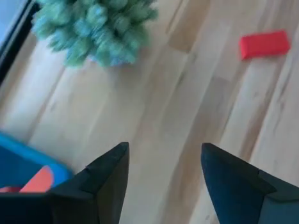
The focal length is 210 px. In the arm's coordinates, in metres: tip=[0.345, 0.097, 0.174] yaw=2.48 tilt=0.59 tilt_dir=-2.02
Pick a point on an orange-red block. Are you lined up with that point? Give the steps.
Orange-red block: pixel (39, 179)
Where the gripper would land: (176, 160)
Error right in the picture: about -0.182 m
Error up in the picture: about -0.025 m
Picture right, in the arm's axes = (cos(yaw), sin(yaw)) = (cos(2.48), sin(2.48)) = (-0.789, 0.614)
Picture up, in the arm's axes = (-sin(yaw), cos(yaw)) = (-0.614, -0.789)
Move = error right * picture right + error up * picture up = -0.182 * (-0.789, 0.614) + (-0.025) * (-0.614, -0.789) = (0.159, -0.092) m
New position = tip + move = (0.345, 0.097) + (0.159, -0.092) = (0.504, 0.005) m
Length of the move = sqrt(0.159^2 + (-0.092)^2) = 0.184 m
Lined up (within 0.02 m)? 0.184 >= 0.02, so no
